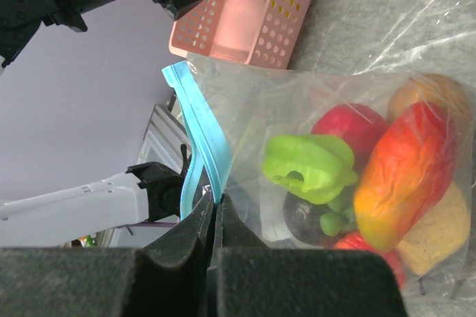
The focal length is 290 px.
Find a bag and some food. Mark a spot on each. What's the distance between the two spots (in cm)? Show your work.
Bag: at (365, 162), depth ≈ 22.5 cm
Food: at (409, 169), depth ≈ 20.6 cm
Gap in the image plane ≈ 2.3 cm
Depth gap = 22.5 − 20.6 = 1.9 cm
Distance = √(gap in the image plane² + depth gap²) = √(2.3² + 1.9²) = 3.0 cm
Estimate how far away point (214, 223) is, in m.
0.102
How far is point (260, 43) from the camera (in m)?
0.365
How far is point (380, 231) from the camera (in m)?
0.213
